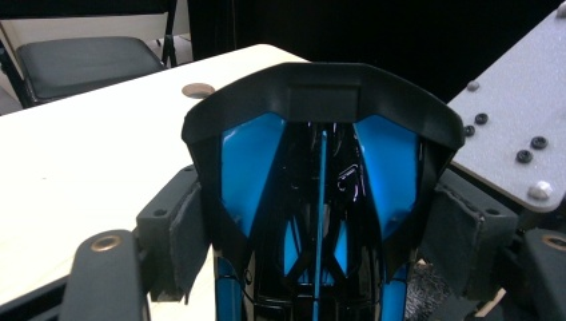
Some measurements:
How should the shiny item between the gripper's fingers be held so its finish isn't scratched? Gently, with light, even pressure.
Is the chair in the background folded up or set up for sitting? The chair is unfolded, with its seat down ready for sitting.
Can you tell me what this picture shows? A glossy black-and-blue object sits between dark gripper fingers, with a pale tabletop, a black chair and a grey panel with bolts around it.
What distance is there between the surface at x=549, y=52 and the glossy black-and-blue appliance at pixel x=321, y=194? 122 mm
